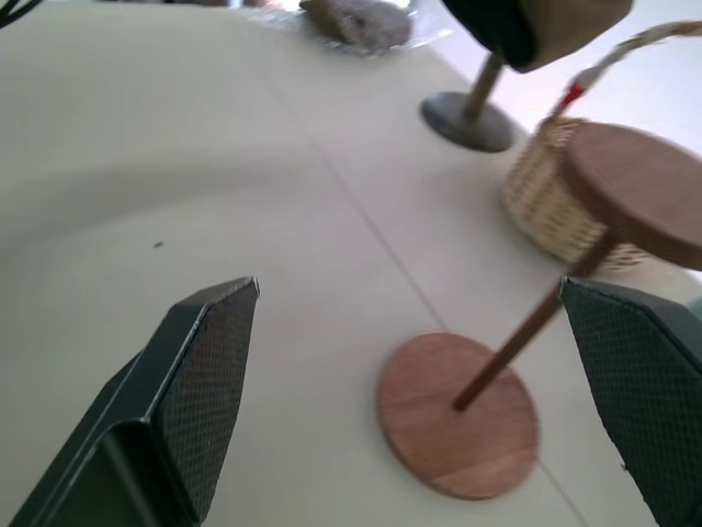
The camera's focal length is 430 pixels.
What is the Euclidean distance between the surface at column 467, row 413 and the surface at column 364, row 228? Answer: roughly 8.8 in
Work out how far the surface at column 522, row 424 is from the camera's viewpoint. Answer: roughly 14.2 in
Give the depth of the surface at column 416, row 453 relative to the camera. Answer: roughly 12.7 in
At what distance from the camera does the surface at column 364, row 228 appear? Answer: roughly 19.3 in
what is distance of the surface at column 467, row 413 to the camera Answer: roughly 14.0 in
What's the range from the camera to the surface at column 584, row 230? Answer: roughly 18.4 in
